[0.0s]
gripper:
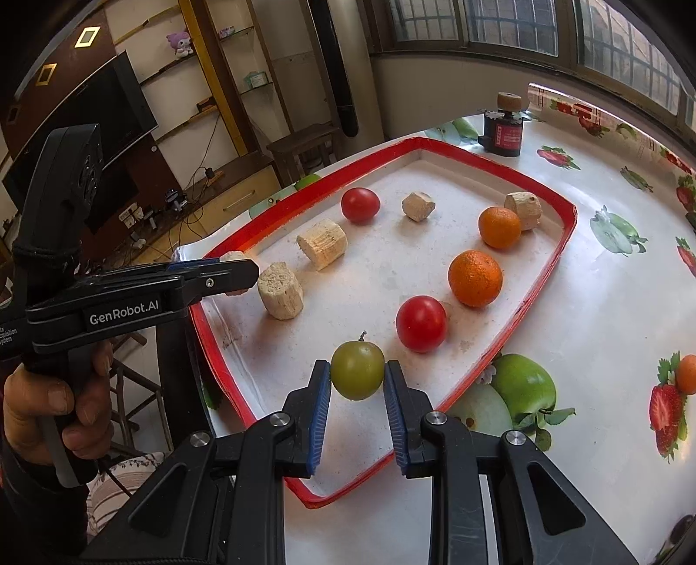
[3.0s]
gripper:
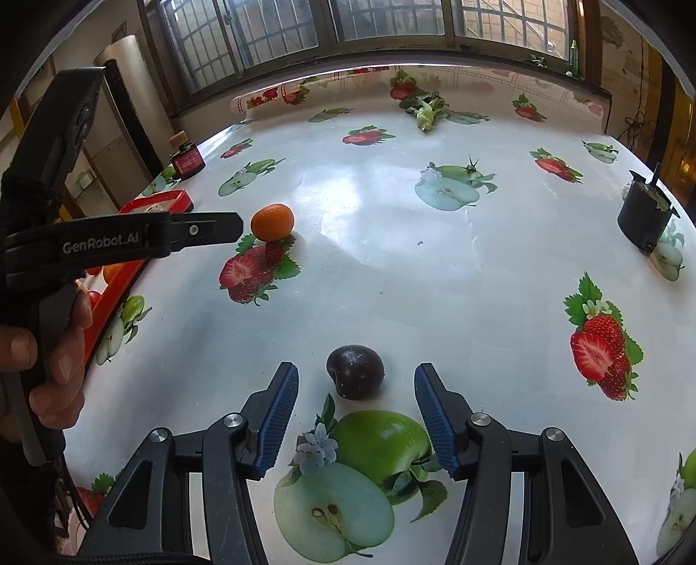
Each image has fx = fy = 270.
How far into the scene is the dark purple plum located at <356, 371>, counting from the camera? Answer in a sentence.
I'd estimate 4.7 inches.
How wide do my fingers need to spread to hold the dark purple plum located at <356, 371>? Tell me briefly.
Maybe 1.0 inches.
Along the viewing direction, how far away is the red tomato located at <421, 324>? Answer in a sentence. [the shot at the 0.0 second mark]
Its depth is about 5.4 inches.
